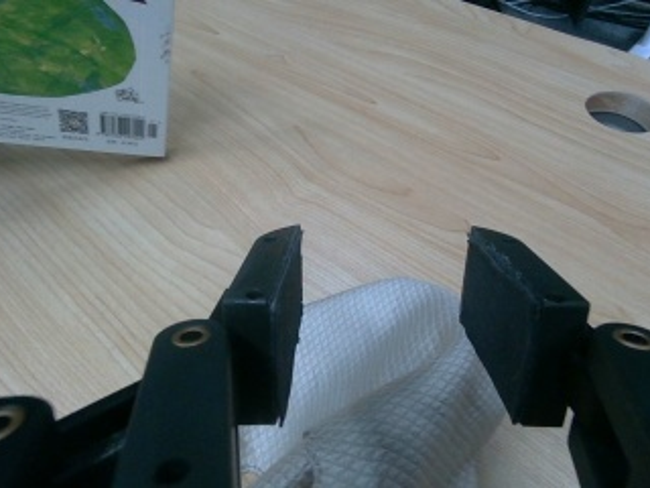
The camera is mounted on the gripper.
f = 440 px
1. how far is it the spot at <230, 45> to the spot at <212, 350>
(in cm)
37.4 cm
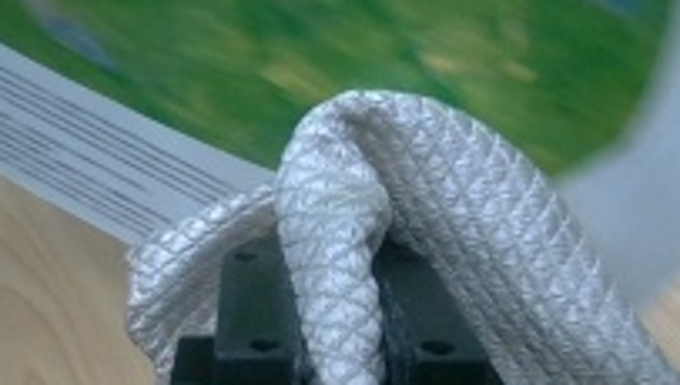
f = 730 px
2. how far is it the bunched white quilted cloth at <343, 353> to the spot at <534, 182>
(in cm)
3.4 cm
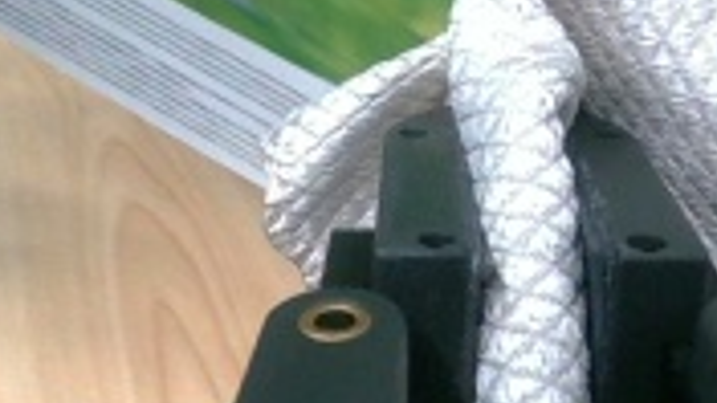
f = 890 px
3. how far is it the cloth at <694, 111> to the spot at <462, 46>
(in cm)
2.6 cm
